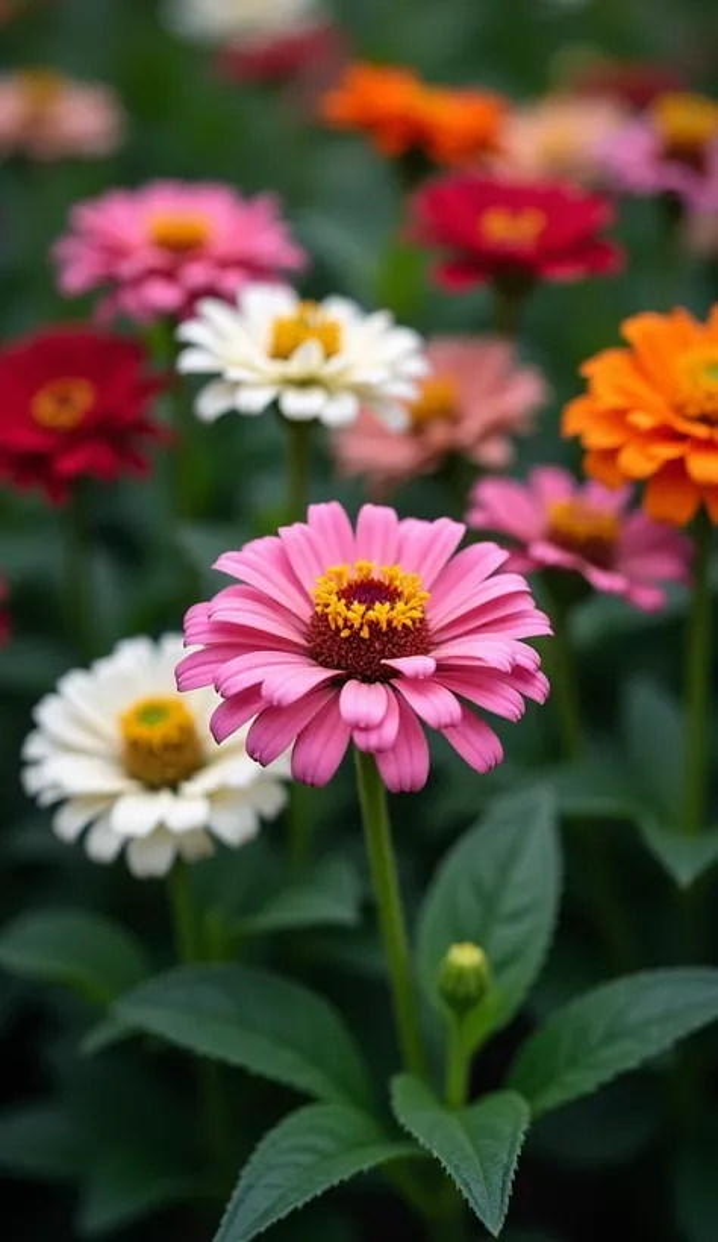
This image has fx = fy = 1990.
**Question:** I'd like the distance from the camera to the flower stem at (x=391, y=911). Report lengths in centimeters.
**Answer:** Close to 44.5 cm.

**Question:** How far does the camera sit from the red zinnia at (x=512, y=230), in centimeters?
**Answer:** 59.2 cm.

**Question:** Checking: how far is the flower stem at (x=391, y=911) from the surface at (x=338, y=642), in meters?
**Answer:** The distance is about 0.069 m.

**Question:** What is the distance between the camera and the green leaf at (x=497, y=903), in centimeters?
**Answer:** About 47.8 cm from the camera.

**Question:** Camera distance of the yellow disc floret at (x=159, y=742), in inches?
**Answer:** That's 18.3 in.

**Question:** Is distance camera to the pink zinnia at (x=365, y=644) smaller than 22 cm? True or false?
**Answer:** false

